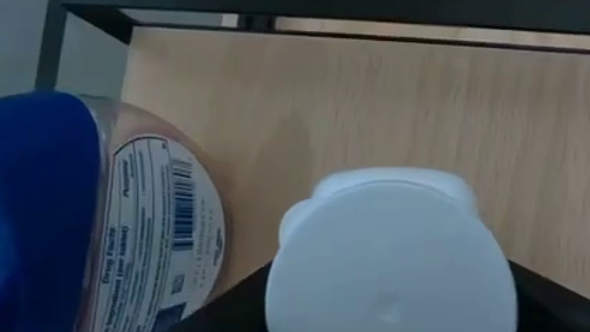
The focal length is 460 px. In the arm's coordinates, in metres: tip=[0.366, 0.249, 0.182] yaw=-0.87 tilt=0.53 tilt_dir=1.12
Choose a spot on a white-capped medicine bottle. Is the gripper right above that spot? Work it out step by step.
White-capped medicine bottle: pixel (388, 279)
Where the gripper would land: (399, 277)
Gap right in the picture ≈ 0.004 m
Gap up in the picture ≈ 0.002 m
Picture right, in the arm's axes = (cos(yaw), sin(yaw)) = (cos(-0.87), sin(-0.87)) = (0.645, -0.764)
Picture up, in the arm's axes = (-sin(yaw), cos(yaw)) = (0.764, 0.645)
Move = gap right × picture right + gap up × picture up = 0.004 × (0.645, -0.764) + 0.002 × (0.764, 0.645) = (0.004, -0.002) m
New position = tip + move = (0.366, 0.249) + (0.004, -0.002) = (0.370, 0.247) m
Length of the move = √(0.004² + (-0.002)²) = 0.004 m
Lined up (within 0.02 m)? 0.004 < 0.02, so yes
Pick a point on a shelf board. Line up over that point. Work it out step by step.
Shelf board: pixel (469, 108)
Where the gripper would land: (399, 277)
Gap right in the picture ≈ 0.018 m
Gap up in the picture ≈ 0.052 m
Picture right, in the arm's axes = (cos(yaw), sin(yaw)) = (cos(-0.87), sin(-0.87)) = (0.645, -0.764)
Picture up, in the arm's axes = (-sin(yaw), cos(yaw)) = (0.764, 0.645)
Move = gap right × picture right + gap up × picture up = 0.018 × (0.645, -0.764) + 0.052 × (0.764, 0.645) = (0.051, 0.020) m
New position = tip + move = (0.366, 0.249) + (0.051, 0.020) = (0.417, 0.269) m
Length of the move = √(0.051² + 0.020²) = 0.055 m
Lined up to begin with (within 0.02 m)? 0.055 ≥ 0.02, so no
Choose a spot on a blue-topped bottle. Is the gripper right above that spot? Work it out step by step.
Blue-topped bottle: pixel (0, 250)
Where the gripper would land: (399, 277)
Gap right in the picture ≈ -0.057 m
Gap up in the picture ≈ 0.006 m
Picture right, in the arm's axes = (cos(yaw), sin(yaw)) = (cos(-0.87), sin(-0.87)) = (0.645, -0.764)
Picture up, in the arm's axes = (-sin(yaw), cos(yaw)) = (0.764, 0.645)
Move = gap right × picture right + gap up × picture up = -0.057 × (0.645, -0.764) + 0.006 × (0.764, 0.645) = (-0.032, 0.047) m
New position = tip + move = (0.366, 0.249) + (-0.032, 0.047) = (0.334, 0.296) m
Length of the move = √((-0.032)² + 0.047²) = 0.057 m
Lined up (within 0.02 m)? 0.057 ≥ 0.02, so no
